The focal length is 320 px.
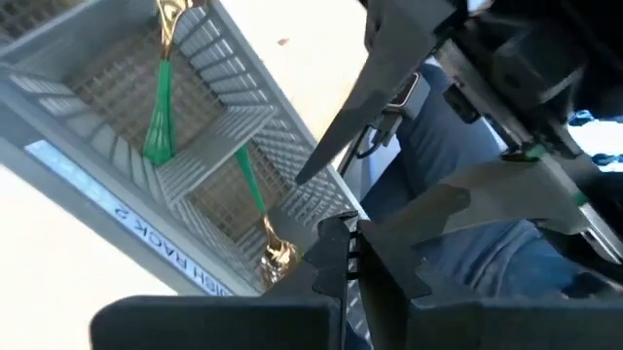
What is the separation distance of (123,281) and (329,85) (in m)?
0.289

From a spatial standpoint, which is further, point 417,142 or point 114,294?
point 417,142

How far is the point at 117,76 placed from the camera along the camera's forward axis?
0.254 meters

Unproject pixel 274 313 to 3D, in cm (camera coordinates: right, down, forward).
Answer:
(-0.4, 1.5, 3.5)

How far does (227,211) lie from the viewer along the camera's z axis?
1.067ft

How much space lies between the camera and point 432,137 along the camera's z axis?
65.5 cm

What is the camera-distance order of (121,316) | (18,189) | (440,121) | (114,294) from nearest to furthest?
(121,316), (18,189), (114,294), (440,121)

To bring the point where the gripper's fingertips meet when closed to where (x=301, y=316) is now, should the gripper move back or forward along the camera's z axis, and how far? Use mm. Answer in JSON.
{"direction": "back", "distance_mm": 75}

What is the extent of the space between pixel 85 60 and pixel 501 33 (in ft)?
0.895

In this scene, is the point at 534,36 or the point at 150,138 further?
the point at 150,138

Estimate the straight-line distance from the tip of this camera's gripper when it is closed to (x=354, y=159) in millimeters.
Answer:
298

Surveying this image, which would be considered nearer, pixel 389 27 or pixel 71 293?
pixel 389 27

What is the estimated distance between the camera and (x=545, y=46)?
0.351 feet

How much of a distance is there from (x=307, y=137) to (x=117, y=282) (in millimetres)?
224

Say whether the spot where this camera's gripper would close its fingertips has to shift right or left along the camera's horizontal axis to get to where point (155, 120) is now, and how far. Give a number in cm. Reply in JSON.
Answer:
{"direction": "left", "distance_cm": 14.6}

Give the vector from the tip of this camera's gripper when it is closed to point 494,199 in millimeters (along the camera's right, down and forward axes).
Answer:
(64, -10, 19)

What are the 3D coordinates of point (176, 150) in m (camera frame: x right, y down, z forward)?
(-0.124, -0.025, 0.283)

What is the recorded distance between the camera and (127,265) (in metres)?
0.287

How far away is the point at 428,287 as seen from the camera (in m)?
0.060

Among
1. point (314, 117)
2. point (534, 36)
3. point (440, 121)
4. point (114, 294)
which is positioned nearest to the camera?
point (534, 36)

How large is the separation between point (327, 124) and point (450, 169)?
0.384 meters

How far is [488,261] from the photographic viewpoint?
645mm

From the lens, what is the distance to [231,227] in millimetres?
330

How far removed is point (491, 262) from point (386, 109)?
18.24 inches

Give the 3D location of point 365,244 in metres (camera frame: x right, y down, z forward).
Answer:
(0.013, 0.017, 0.082)

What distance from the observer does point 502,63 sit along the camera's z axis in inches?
4.45
